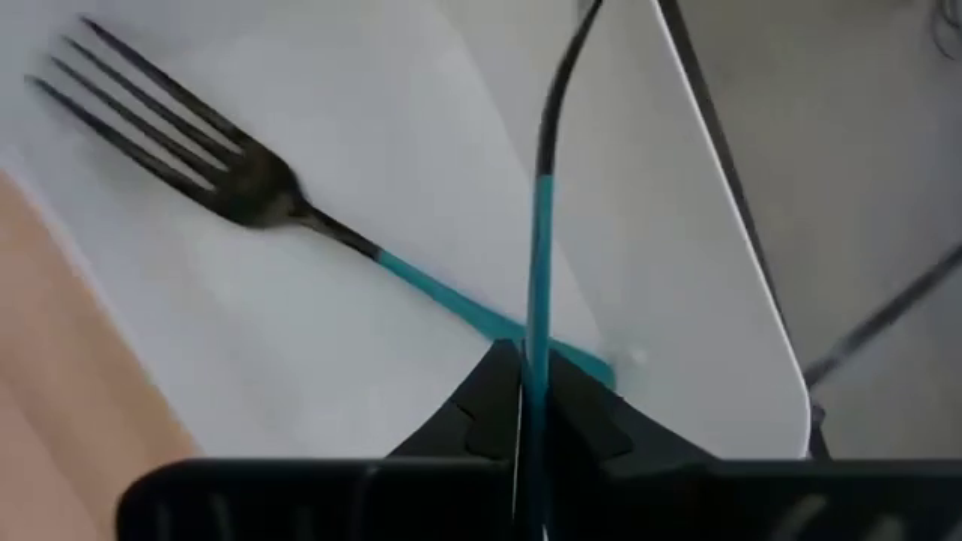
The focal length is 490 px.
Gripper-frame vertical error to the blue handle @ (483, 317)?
2.3cm down
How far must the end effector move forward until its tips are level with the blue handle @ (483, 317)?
6.8cm
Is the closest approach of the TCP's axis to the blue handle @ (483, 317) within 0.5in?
no
